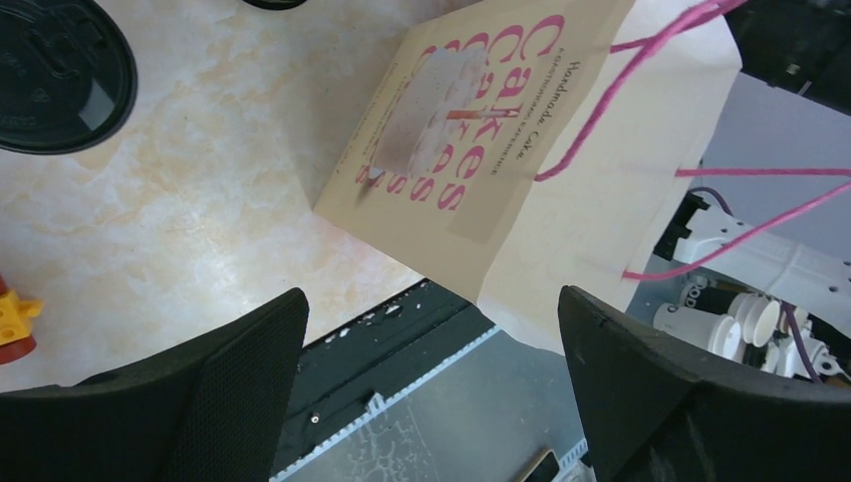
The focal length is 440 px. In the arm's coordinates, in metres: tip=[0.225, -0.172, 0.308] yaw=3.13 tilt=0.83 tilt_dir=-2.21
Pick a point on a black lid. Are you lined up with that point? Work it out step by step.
Black lid: pixel (55, 70)
Spot straight below the gripper: (256, 200)
Offset right in the image: about -0.112 m
Offset up in the image: about 0.087 m
Image right, in the arm's axes = (cos(yaw), sin(yaw)) = (cos(3.13), sin(3.13)) = (-1.000, 0.012)
Image up, in the arm's axes = (-sin(yaw), cos(yaw)) = (-0.012, -1.000)
Move = offset right * image right + offset up * image up = -0.112 * (-1.000, 0.012) + 0.087 * (-0.012, -1.000) = (0.111, -0.088) m
New position = tip + move = (0.225, -0.172) + (0.111, -0.088) = (0.336, -0.260) m
Length of the move = sqrt(0.111^2 + (-0.088)^2) = 0.142 m
Lined up (within 0.02 m)? 0.142 >= 0.02, so no
